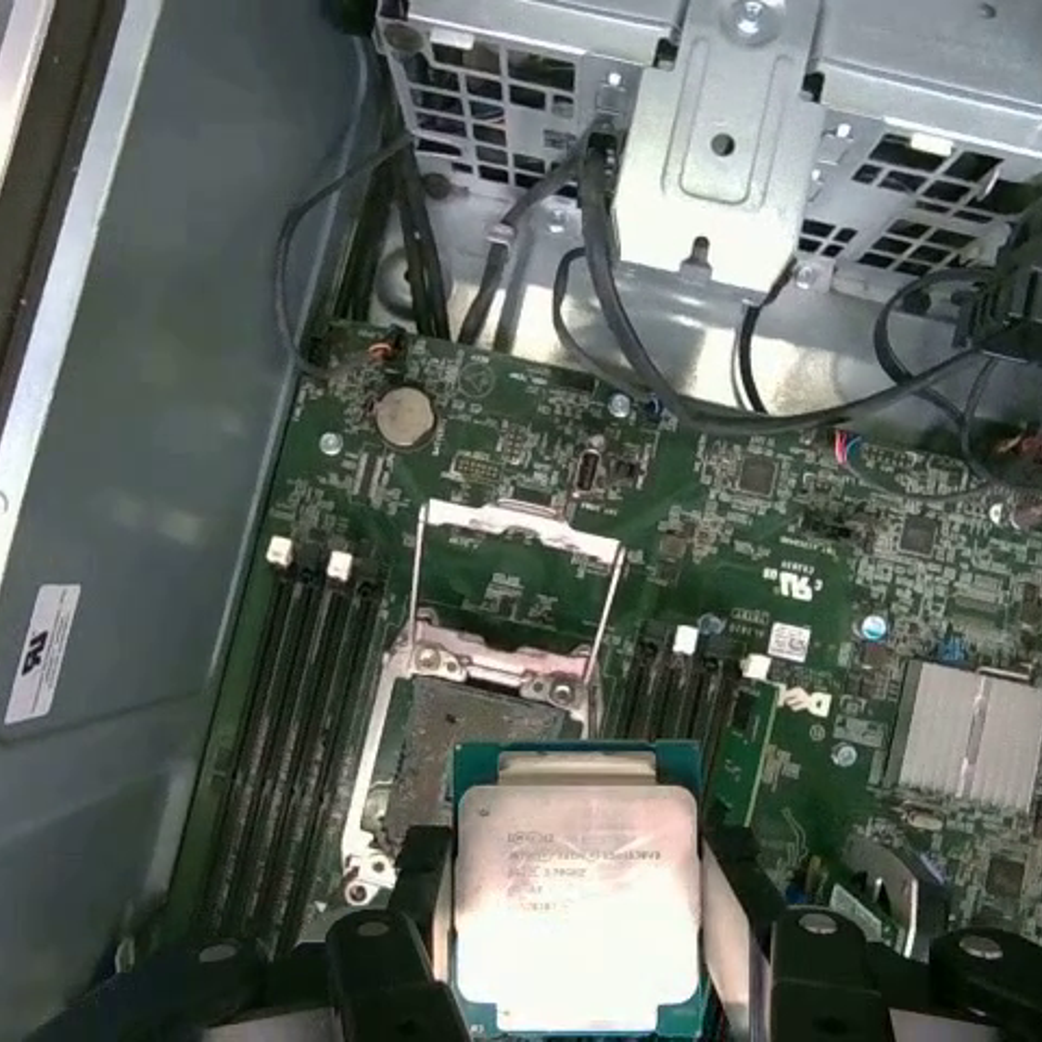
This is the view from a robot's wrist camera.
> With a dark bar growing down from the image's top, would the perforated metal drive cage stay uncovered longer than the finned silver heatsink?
No.
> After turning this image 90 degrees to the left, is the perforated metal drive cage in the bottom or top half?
Top.
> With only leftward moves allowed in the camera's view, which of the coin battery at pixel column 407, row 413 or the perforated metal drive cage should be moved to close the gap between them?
The perforated metal drive cage.
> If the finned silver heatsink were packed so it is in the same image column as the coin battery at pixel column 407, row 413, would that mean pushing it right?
No.
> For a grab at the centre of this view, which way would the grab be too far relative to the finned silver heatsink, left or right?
Left.
